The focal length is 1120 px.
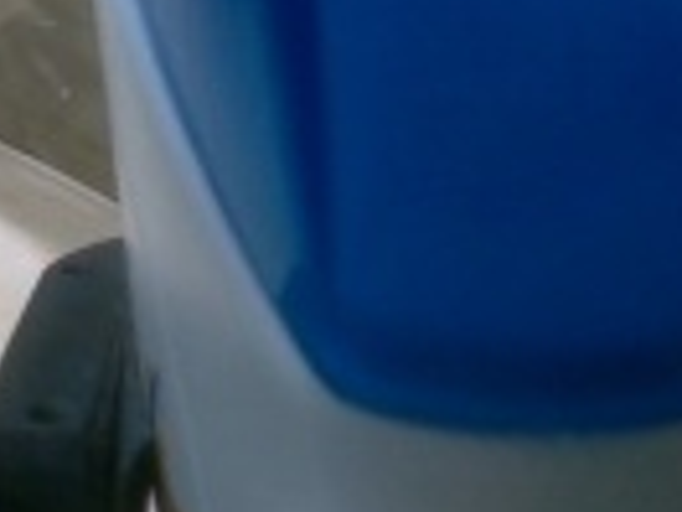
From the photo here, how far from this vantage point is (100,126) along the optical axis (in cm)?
29.1

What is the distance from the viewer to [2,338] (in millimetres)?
273

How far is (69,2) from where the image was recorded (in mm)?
266

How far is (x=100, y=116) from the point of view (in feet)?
0.945
